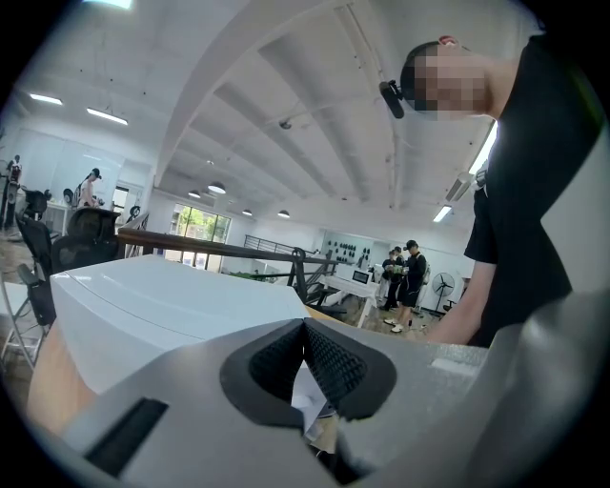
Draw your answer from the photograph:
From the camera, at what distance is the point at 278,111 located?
2246mm

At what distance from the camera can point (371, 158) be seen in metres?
3.00

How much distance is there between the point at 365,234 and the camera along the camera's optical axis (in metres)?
5.05

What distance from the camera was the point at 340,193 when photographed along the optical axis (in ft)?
17.15

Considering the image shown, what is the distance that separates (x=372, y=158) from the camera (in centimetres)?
298.6

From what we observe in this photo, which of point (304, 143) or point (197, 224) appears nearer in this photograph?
point (304, 143)

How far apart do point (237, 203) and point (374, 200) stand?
5.93 m

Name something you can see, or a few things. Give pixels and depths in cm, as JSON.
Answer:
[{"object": "microwave", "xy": [360, 276], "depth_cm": 221.5}]

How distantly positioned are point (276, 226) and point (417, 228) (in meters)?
5.58

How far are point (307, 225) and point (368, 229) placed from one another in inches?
94.41

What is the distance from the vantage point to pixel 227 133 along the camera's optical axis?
9.484ft

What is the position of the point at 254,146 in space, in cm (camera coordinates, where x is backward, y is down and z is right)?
(-330.2, -265.7, -135.0)

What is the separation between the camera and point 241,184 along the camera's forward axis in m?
5.42

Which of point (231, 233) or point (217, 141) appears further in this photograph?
point (231, 233)

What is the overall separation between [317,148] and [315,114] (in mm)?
1062

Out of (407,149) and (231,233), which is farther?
(231,233)

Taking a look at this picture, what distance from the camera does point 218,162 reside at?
4044 mm

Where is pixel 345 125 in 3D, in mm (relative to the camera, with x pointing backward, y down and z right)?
(-2277, -2347, 804)
